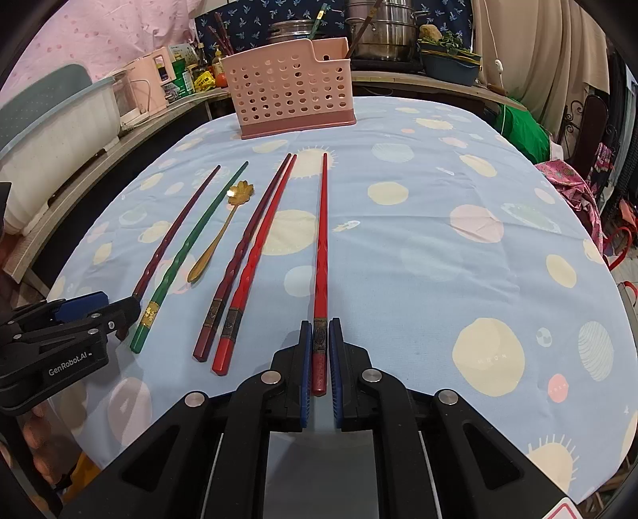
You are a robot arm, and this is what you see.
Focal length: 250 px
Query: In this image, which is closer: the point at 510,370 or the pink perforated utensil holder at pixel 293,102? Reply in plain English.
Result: In the comparison between the point at 510,370 and the pink perforated utensil holder at pixel 293,102, the closer to the camera is the point at 510,370.
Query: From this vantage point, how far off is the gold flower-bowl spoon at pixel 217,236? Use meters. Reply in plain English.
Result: The range from the camera to the gold flower-bowl spoon at pixel 217,236 is 0.192 m.
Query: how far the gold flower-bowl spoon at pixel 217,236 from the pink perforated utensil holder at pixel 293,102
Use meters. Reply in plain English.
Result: In the real scene, the gold flower-bowl spoon at pixel 217,236 and the pink perforated utensil holder at pixel 293,102 are separated by 0.246 m, point to point.
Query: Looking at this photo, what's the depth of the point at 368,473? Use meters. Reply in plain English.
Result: The z-distance from the camera to the point at 368,473 is 0.080 m.
